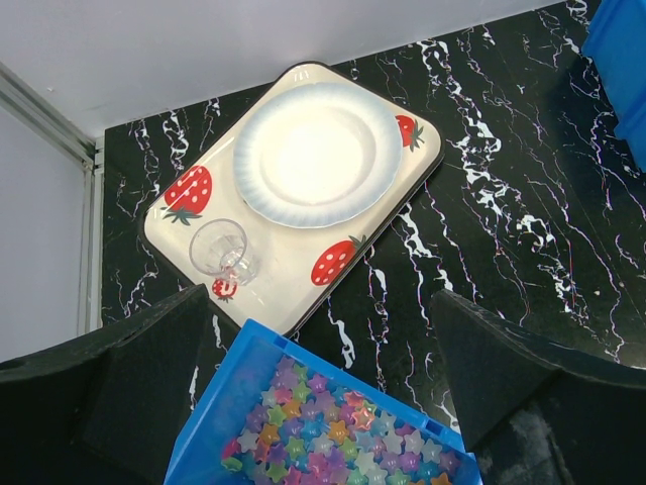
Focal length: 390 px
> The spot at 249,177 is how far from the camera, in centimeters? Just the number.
48.4
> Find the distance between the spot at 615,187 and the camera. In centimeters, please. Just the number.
45.0
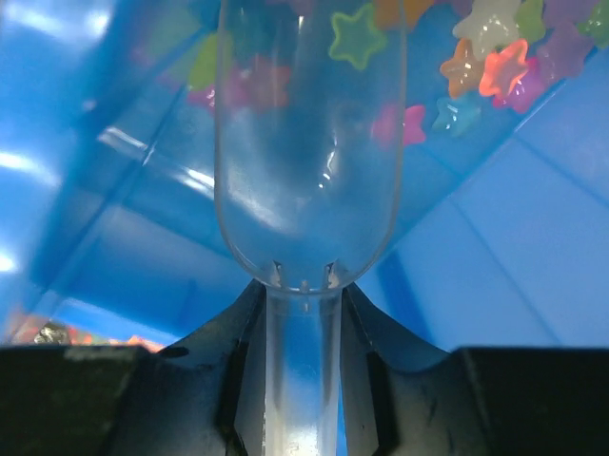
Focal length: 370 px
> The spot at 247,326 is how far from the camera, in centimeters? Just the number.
9.3
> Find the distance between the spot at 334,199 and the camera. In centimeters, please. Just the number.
13.1
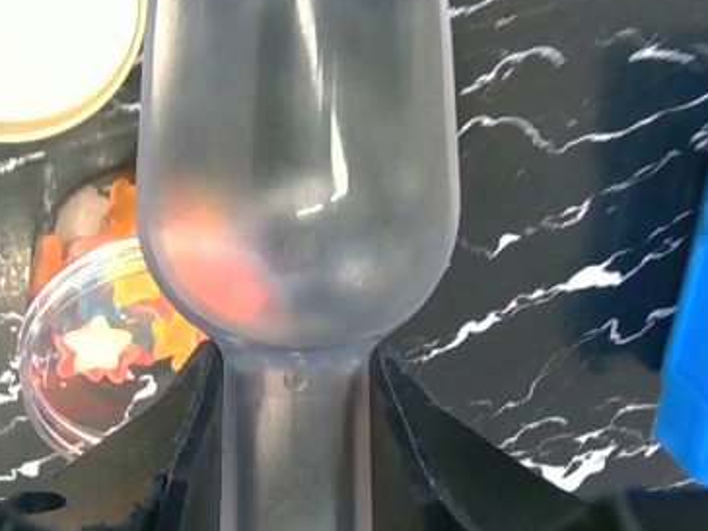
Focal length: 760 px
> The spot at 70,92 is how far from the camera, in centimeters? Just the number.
23.1
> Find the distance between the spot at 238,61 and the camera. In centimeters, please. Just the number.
12.7
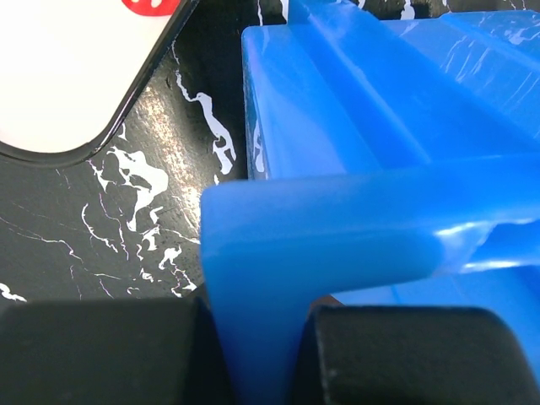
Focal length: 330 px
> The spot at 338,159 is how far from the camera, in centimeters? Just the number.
8.1
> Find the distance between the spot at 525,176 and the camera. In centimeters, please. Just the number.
5.8
